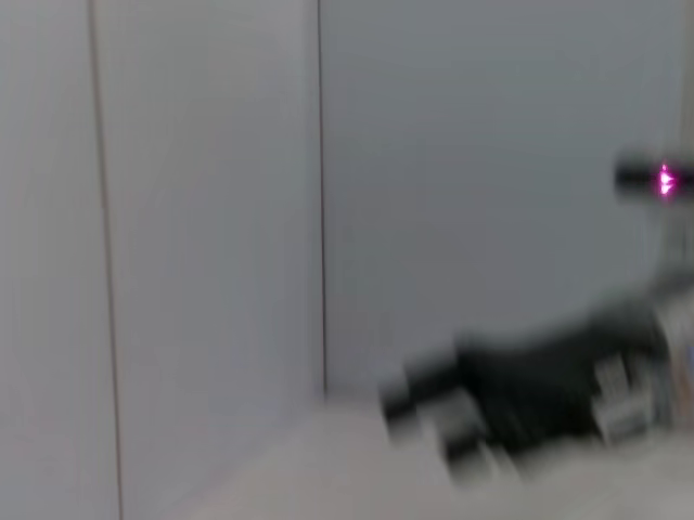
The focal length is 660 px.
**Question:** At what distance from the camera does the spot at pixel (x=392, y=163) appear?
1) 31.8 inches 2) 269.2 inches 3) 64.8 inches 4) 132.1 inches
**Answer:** 1

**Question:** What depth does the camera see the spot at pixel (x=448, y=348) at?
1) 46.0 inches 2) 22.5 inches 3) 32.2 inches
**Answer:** 3

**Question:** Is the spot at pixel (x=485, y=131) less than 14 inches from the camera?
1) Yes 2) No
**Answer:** 2

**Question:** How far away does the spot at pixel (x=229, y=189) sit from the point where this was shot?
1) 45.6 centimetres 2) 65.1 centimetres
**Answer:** 2

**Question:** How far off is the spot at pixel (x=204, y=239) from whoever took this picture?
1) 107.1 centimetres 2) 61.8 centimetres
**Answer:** 2

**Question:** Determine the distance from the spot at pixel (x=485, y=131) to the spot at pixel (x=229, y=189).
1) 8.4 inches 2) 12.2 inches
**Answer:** 2

